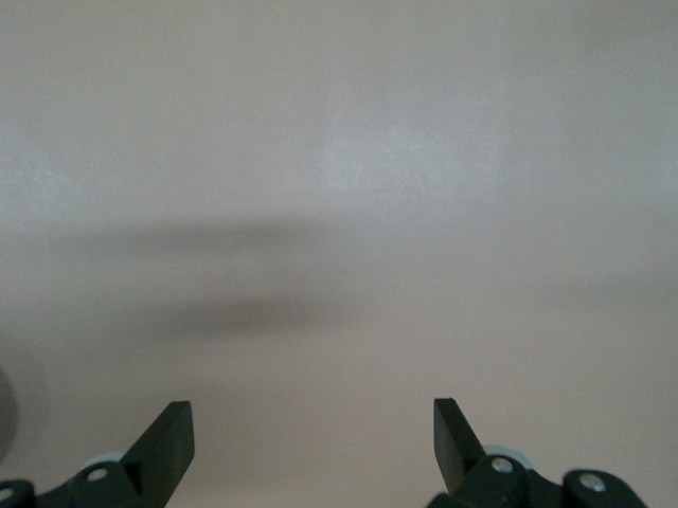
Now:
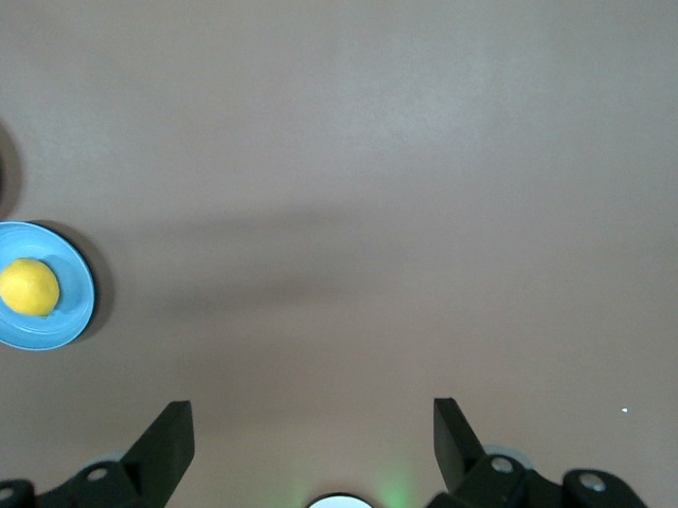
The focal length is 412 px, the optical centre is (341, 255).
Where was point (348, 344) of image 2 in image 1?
[318, 492]
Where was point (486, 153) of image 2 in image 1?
[493, 270]
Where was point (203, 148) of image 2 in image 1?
[146, 248]
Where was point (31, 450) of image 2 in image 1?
out of view
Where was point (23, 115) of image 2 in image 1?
out of view
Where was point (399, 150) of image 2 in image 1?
[391, 262]
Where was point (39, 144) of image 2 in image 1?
out of view
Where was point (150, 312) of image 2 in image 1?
[62, 450]
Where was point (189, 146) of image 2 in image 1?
[127, 245]
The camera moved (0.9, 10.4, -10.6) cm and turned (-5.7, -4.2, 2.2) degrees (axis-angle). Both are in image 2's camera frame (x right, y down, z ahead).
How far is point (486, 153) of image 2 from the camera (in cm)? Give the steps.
In image 1: (493, 270)
Lens distortion: small
Without the rotation = (493, 270) rotated by (5.7, 4.2, -2.2) degrees = (528, 222)
Disparity in y = 222 - 153 = 69 px
Pixels from centre = 222 - 255 = -33 px
Depth = (focal length × move down - pixels from centre × move ahead) / disparity = (412 × 10.4 - (-33) × (-10.6)) / 69 = (4284.8 - 349.8) / 69 = 3935 / 69 = 57.0 cm
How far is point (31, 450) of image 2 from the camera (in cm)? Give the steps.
In image 1: out of view, so can't triangulate
Depth ≈ 69.1 cm
